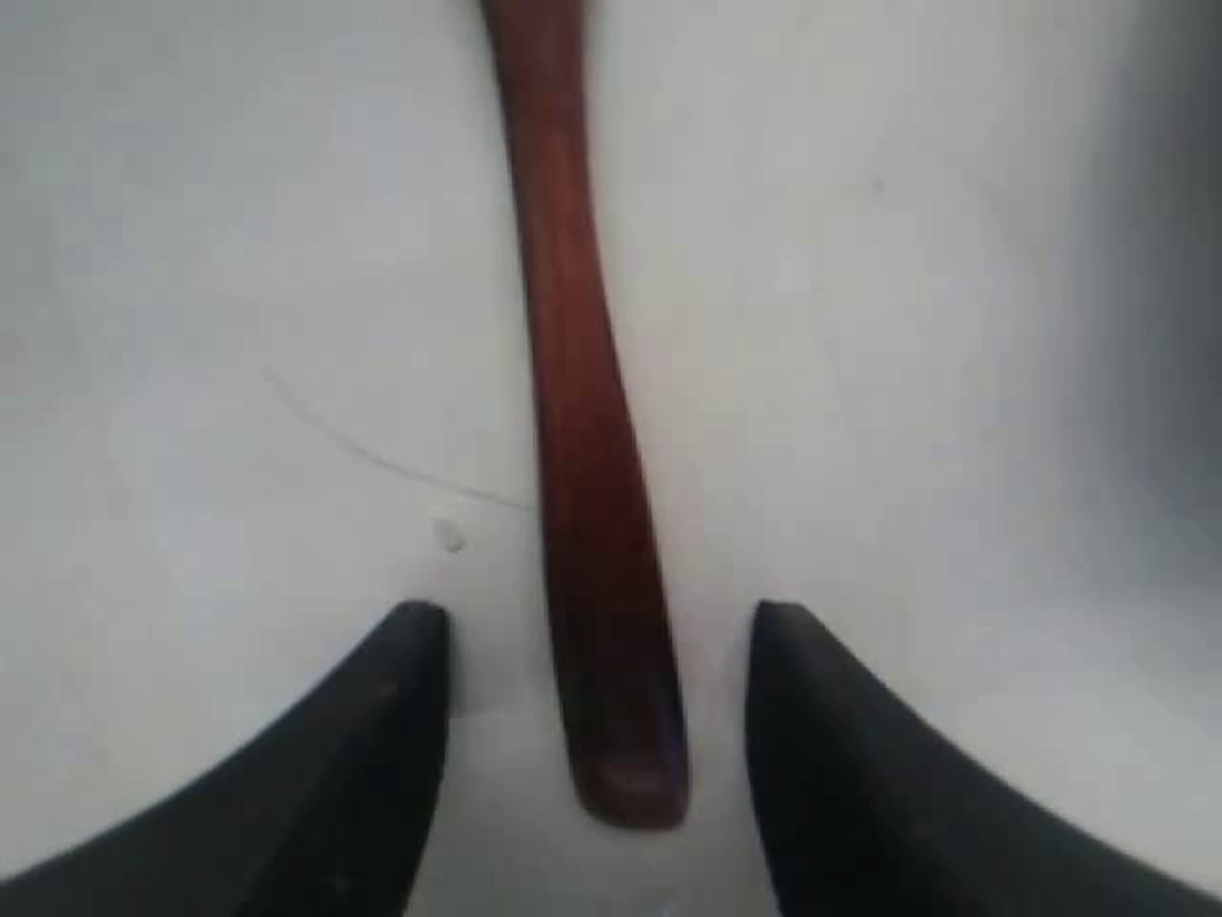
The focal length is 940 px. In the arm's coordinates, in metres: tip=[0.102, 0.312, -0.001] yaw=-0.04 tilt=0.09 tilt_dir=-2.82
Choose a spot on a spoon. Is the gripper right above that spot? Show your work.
Spoon: pixel (583, 478)
Spot straight below the gripper: (604, 670)
Gap right in the image ~ -0.003 m
Gap up in the image ~ 0.029 m
Image right, in the arm's axes = (cos(yaw), sin(yaw)) = (cos(-0.04), sin(-0.04)) = (0.999, -0.040)
Image up, in the arm's axes = (-sin(yaw), cos(yaw)) = (0.040, 0.999)
Move = gap right * image right + gap up * image up = -0.003 * (0.999, -0.040) + 0.029 * (0.040, 0.999) = (-0.002, 0.029) m
Goal = tip + move = (0.102, 0.312) + (-0.002, 0.029) = (0.100, 0.341) m
Distance to move = sqrt((-0.002)**2 + 0.029**2) = 0.029 m
Lined up (within 0.02 m)? 0.029 >= 0.02, so no
